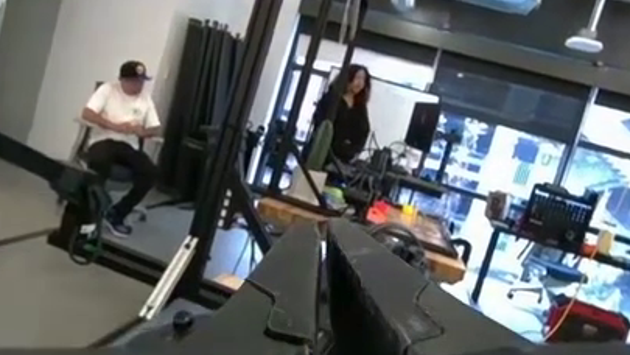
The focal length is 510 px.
* **pixel x=540, y=77 range from camera:** 4.5m
* **pixel x=545, y=324 range from camera:** 3.8m
* **pixel x=161, y=39 range from camera:** 4.3m
* **pixel x=63, y=125 range from camera:** 4.4m
* **pixel x=587, y=243 range from camera:** 3.9m
